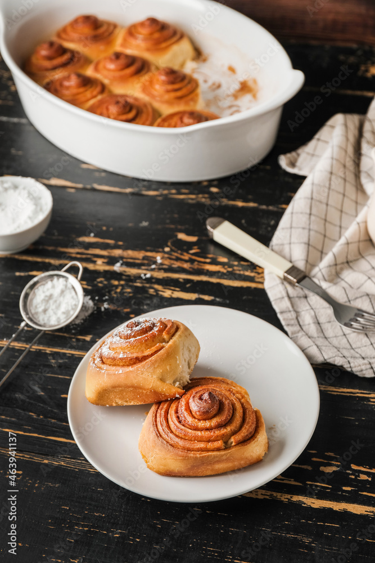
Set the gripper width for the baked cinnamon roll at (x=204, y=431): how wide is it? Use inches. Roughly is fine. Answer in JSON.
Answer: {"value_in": 4}
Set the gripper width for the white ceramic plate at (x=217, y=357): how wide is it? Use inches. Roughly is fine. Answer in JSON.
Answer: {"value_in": 8}
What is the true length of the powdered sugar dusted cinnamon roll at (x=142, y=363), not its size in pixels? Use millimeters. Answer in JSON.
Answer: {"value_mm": 94}
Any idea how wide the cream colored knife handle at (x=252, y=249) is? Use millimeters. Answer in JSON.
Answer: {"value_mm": 19}
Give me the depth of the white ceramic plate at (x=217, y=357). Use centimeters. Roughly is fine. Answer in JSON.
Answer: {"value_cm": 66}
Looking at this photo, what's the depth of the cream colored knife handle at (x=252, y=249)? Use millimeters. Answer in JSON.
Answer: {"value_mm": 751}
